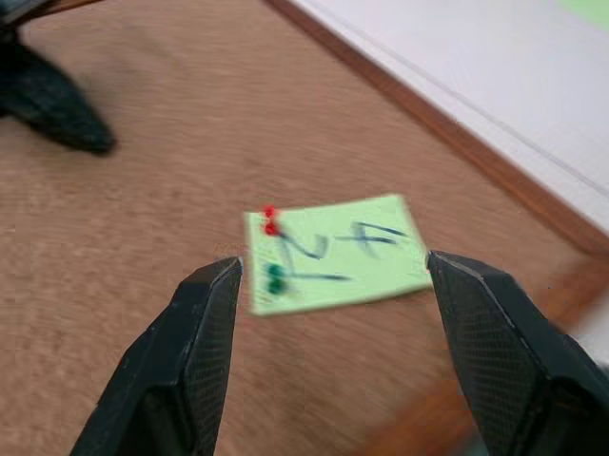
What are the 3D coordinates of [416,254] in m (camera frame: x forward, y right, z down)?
(0.171, 0.053, 0.012)

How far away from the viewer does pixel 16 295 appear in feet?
0.51

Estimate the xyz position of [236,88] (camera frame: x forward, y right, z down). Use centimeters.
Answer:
(23.6, -4.0, -8.8)

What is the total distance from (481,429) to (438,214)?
0.13 metres

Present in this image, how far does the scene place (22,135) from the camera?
20.9 cm

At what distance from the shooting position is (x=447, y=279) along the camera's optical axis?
0.315 feet

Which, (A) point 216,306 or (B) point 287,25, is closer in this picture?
(A) point 216,306

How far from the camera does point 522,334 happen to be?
6.5cm

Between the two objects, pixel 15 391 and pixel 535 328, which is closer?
pixel 535 328

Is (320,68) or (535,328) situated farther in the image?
(320,68)

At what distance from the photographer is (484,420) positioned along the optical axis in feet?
0.24

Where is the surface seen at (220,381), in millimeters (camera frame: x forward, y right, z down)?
(80, -17, 33)

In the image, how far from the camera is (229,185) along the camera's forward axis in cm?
19.2

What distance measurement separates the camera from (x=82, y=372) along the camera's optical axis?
14.0 centimetres

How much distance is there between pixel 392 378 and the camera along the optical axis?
0.472 ft

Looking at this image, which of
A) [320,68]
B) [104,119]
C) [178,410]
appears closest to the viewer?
[178,410]

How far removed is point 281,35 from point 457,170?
0.536 feet

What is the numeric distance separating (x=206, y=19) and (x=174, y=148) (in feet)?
0.47

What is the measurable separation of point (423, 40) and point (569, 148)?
137 mm

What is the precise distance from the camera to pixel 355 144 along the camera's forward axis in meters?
0.21

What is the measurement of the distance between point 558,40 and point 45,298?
0.39 m

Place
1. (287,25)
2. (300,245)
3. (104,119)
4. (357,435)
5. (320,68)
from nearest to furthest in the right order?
(357,435) < (300,245) < (104,119) < (320,68) < (287,25)
